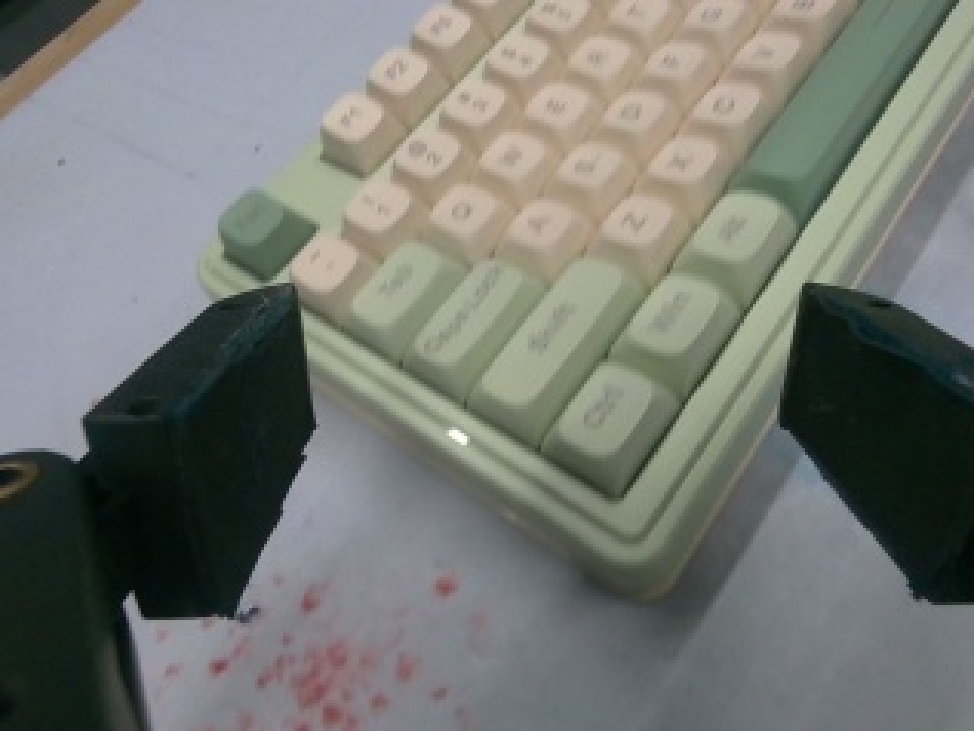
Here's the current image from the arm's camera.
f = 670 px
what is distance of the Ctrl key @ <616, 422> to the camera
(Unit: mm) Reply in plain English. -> The camera sees the Ctrl key @ <616, 422> at a depth of 120 mm.
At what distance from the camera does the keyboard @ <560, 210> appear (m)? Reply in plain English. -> From where the picture was taken, the keyboard @ <560, 210> is about 0.148 m away.
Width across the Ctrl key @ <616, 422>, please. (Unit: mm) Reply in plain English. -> To fit around the Ctrl key @ <616, 422>, the fingers should spread 17 mm.
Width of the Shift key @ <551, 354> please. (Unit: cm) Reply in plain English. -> To grasp the Shift key @ <551, 354>, the gripper must open about 1.6 cm.
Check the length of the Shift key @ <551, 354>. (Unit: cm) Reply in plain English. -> Measured end to end, the Shift key @ <551, 354> is approximately 3.9 cm.
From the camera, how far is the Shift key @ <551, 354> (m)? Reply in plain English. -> From where the picture was taken, the Shift key @ <551, 354> is about 0.130 m away.
